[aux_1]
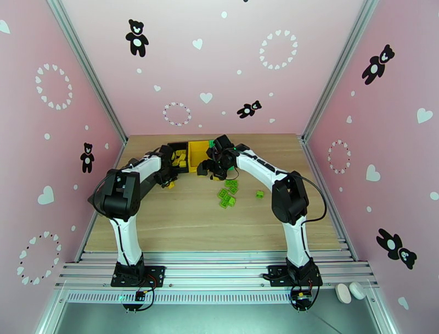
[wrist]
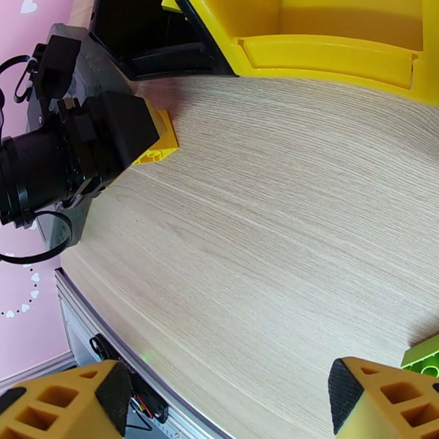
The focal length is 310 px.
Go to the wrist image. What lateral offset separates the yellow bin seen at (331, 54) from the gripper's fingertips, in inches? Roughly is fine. right by 2
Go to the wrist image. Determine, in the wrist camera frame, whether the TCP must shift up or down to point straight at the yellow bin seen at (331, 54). up
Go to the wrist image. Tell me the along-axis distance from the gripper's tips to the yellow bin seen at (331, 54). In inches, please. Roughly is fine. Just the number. 3
